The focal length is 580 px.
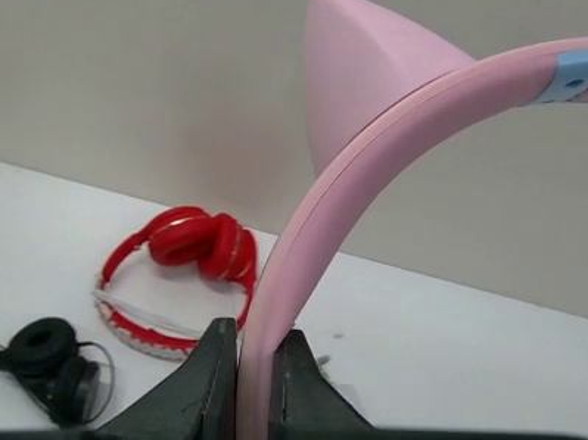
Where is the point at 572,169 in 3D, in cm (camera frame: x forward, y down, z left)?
(66.5, -5.6, -31.5)

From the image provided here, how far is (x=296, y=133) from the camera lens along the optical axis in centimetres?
69.5

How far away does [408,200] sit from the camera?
733 millimetres

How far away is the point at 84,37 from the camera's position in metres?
0.662

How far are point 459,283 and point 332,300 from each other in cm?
19.5

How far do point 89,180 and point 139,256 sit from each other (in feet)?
0.496

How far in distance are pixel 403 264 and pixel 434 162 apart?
0.174 m

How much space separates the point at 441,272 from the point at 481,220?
106 mm

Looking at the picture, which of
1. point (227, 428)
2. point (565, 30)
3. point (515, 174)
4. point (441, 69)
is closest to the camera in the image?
point (227, 428)

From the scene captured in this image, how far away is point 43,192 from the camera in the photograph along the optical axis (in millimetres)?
777

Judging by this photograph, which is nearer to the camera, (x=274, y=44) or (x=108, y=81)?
(x=274, y=44)

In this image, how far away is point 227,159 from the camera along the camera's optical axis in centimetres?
73.9

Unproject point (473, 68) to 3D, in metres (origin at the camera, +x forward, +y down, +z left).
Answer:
(0.131, -0.033, -0.040)

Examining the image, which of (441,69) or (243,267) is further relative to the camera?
(243,267)

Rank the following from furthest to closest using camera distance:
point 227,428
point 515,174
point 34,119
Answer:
1. point 34,119
2. point 515,174
3. point 227,428

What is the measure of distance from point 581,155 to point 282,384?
2.121 feet

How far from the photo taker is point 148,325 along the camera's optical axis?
25.05 inches

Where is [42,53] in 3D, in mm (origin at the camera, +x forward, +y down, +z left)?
(683, -193, 293)

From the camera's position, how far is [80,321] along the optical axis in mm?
643

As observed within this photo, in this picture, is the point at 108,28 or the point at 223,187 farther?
the point at 223,187

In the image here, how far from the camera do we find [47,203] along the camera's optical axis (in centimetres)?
76.3

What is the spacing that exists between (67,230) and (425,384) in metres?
0.487

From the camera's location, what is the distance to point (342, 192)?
4.97 inches
